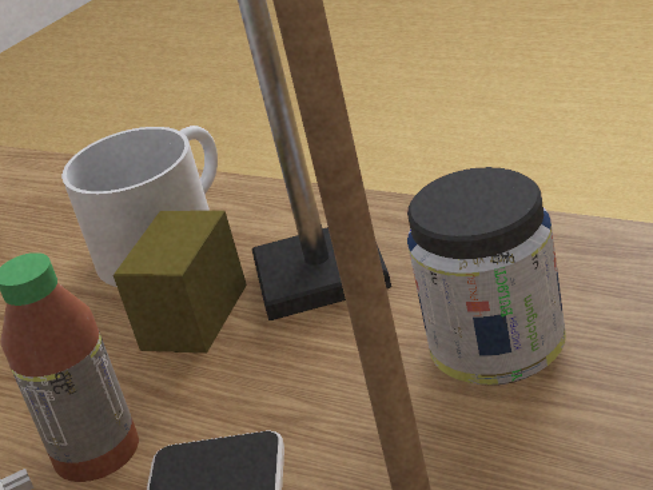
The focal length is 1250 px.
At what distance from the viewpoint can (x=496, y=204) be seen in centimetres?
67.2

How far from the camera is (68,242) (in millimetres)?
945

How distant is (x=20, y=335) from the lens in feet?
2.177

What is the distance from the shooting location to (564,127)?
2.795 m

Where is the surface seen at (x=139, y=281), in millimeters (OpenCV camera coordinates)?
(-115, 22, 770)

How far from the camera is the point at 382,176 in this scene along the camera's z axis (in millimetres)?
2778

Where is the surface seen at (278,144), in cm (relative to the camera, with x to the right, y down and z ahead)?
(-3.0, -6.2, 77.5)

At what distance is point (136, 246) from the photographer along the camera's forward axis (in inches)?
31.35

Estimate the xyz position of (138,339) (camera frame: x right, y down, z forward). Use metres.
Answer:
(-0.120, 0.061, 0.801)

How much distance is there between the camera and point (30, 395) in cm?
68.3

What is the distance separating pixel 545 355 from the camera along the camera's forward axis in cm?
69.9

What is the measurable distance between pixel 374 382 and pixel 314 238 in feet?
1.379

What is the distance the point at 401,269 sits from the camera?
82.4 cm
